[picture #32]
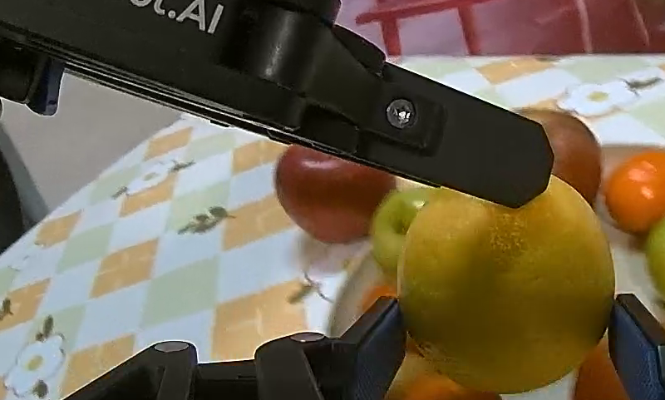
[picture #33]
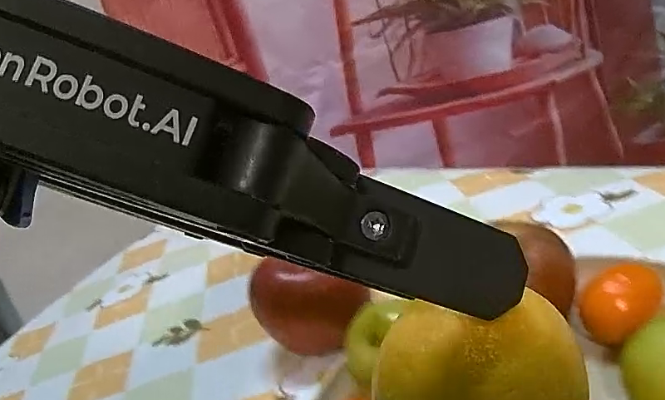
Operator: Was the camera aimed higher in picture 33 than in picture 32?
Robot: yes
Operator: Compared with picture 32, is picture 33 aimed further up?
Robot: yes
